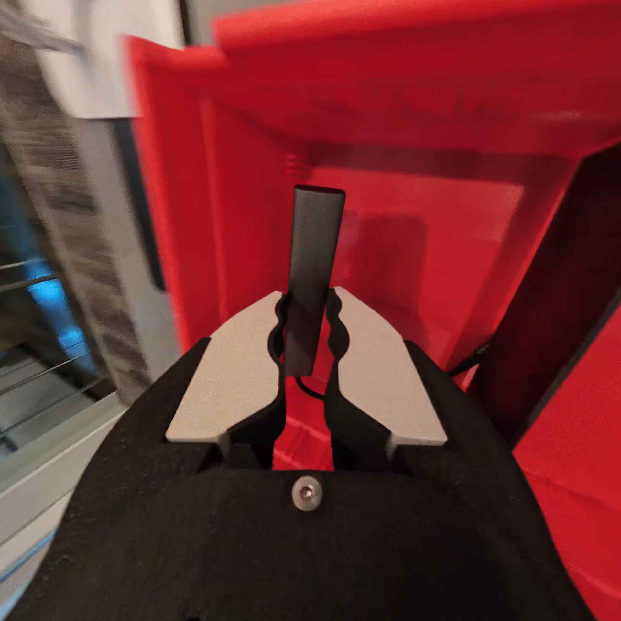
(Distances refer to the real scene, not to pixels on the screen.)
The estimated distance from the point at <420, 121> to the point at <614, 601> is 0.248 m.
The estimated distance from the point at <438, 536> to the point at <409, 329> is 0.147 m.
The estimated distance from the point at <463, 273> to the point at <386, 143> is 0.085 m.
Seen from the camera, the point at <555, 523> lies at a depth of 0.156 m.
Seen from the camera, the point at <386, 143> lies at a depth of 0.141 m.
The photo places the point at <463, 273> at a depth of 0.152 m.
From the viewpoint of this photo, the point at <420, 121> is 0.104 m away.
